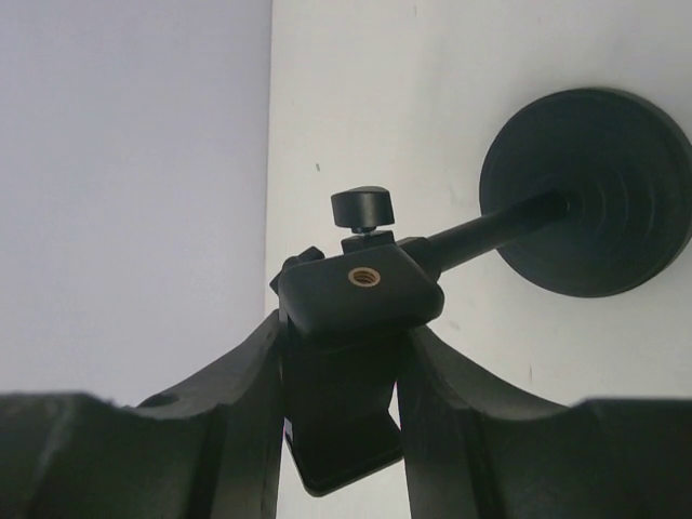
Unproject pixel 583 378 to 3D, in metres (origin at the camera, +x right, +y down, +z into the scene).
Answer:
(0.150, 0.072, 0.266)

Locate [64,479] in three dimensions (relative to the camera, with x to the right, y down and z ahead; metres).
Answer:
(-0.022, 0.017, 0.033)

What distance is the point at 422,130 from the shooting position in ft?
1.015

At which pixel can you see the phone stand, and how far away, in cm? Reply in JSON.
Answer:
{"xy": [476, 234], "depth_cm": 18.0}

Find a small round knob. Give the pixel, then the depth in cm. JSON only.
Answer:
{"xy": [362, 207], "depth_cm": 14.8}

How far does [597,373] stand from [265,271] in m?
0.417

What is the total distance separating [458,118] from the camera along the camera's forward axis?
28.3 cm

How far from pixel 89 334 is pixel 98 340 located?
1.5 cm

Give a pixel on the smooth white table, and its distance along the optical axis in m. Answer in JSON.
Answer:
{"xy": [357, 88], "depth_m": 0.349}

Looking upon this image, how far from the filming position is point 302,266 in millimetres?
126

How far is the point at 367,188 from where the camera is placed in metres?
0.156

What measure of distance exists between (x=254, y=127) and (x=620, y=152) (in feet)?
1.153

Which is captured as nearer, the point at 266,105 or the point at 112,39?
the point at 112,39

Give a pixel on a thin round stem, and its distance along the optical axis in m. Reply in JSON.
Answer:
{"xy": [519, 216], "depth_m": 0.199}

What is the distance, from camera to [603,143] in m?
0.199

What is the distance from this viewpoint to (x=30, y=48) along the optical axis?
0.994ft

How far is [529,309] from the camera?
0.283 metres

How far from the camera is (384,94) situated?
1.079 feet

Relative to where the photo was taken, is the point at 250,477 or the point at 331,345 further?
the point at 331,345

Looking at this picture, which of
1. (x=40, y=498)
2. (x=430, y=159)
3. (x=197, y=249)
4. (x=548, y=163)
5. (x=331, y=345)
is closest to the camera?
(x=40, y=498)

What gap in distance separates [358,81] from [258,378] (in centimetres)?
31.5
